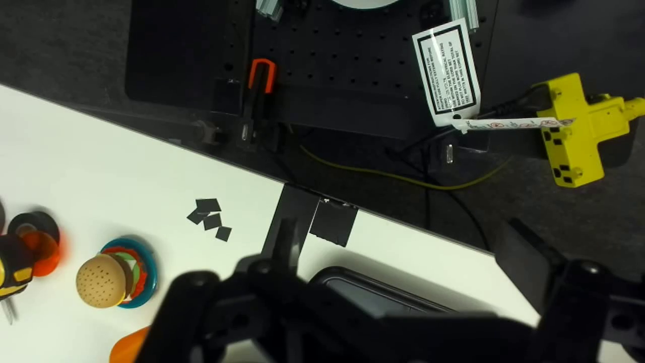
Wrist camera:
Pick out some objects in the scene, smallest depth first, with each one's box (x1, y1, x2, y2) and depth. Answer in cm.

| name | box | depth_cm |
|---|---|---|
| white warning label | [413, 19, 480, 126] | 35.5 |
| yellow and black tool | [537, 73, 645, 188] | 36.2 |
| black tray | [125, 0, 497, 138] | 42.5 |
| orange and black clamp | [237, 58, 277, 151] | 42.8 |
| black square piece | [216, 226, 232, 241] | 49.3 |
| yellow and black tool | [0, 234, 34, 300] | 49.3 |
| black square piece | [204, 213, 222, 230] | 49.4 |
| black square piece | [196, 198, 221, 214] | 49.5 |
| teal plate | [101, 238, 158, 309] | 50.2 |
| orange translucent object | [21, 231, 60, 277] | 52.2 |

